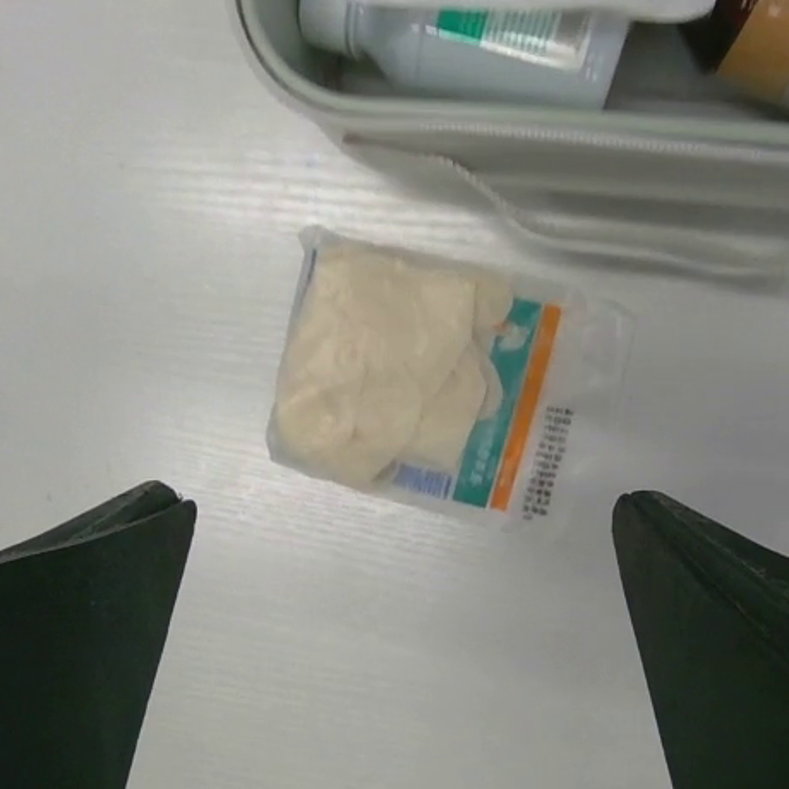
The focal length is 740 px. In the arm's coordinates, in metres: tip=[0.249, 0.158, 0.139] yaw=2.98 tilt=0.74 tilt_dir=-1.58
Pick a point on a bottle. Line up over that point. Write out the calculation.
Bottle: pixel (496, 55)
Where the gripper would land: (454, 408)
Gap right in the image ≈ 0.015 m
Gap up in the image ≈ 0.111 m
Image right, in the arm's axes = (cos(yaw), sin(yaw)) = (cos(2.98), sin(2.98)) = (-0.987, 0.161)
Image up, in the arm's axes = (-sin(yaw), cos(yaw)) = (-0.161, -0.987)
Move = gap right × image right + gap up × image up = 0.015 × (-0.987, 0.161) + 0.111 × (-0.161, -0.987) = (-0.033, -0.107) m
New position = tip + move = (0.249, 0.158) + (-0.033, -0.107) = (0.216, 0.051) m
Distance to move = √((-0.033)² + (-0.107)²) = 0.112 m
Lined up before the move (within 0.02 m)? 0.112 ≥ 0.02, so no
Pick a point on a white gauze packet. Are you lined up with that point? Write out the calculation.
White gauze packet: pixel (451, 359)
Where the gripper would land: (454, 408)
Gap right in the image ≈ -0.001 m
Gap up in the image ≈ 0.019 m
Image right, in the arm's axes = (cos(yaw), sin(yaw)) = (cos(2.98), sin(2.98)) = (-0.987, 0.161)
Image up, in the arm's axes = (-sin(yaw), cos(yaw)) = (-0.161, -0.987)
Move = gap right × image right + gap up × image up = -0.001 × (-0.987, 0.161) + 0.019 × (-0.161, -0.987) = (-0.002, -0.019) m
New position = tip + move = (0.249, 0.158) + (-0.002, -0.019) = (0.247, 0.139) m
Distance to move = √((-0.002)² + (-0.019)²) = 0.019 m
Lined up (within 0.02 m)? 0.019 < 0.02, so yes
